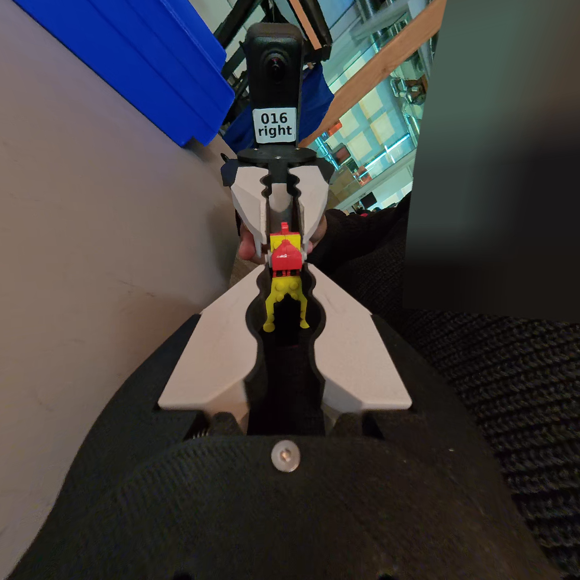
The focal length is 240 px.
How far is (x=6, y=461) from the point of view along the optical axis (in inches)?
3.66

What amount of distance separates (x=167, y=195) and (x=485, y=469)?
0.980 ft

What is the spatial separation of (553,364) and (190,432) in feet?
0.497

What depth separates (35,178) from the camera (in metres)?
0.156

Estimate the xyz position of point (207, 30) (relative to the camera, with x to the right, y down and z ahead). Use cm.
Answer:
(-12.9, -40.7, 38.2)

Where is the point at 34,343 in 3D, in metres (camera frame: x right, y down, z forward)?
(-0.122, 0.026, 0.116)

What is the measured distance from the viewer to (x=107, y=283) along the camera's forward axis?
15.8cm

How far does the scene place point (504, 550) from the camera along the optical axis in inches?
1.55

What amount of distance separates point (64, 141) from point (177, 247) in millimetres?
108

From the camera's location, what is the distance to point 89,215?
6.81 inches

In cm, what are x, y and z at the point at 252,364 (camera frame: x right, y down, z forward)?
(-1.1, 2.3, 7.4)

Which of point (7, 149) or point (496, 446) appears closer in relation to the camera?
point (496, 446)

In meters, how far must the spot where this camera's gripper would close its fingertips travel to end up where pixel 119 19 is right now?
0.302

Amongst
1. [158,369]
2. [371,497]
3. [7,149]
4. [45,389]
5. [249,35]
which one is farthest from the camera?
[249,35]

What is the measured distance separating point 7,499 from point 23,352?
5.6 centimetres

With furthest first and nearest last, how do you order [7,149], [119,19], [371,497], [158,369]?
[119,19], [7,149], [158,369], [371,497]

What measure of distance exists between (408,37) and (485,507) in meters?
3.031

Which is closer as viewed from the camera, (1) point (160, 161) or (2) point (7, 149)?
(2) point (7, 149)

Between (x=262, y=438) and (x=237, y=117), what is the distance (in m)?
2.011

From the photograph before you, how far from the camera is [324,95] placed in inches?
67.22

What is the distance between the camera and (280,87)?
202mm

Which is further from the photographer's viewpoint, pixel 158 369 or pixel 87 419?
pixel 87 419

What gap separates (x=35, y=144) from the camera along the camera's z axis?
0.547 ft

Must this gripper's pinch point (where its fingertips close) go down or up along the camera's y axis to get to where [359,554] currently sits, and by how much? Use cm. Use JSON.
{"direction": "down", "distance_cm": 5.6}

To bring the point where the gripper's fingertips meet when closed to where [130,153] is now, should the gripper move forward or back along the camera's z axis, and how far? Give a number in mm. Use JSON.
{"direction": "forward", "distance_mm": 90}

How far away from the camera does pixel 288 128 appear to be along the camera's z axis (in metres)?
0.230

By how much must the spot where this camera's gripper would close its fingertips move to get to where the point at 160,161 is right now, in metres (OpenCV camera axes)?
(-0.148, -0.133, 0.126)
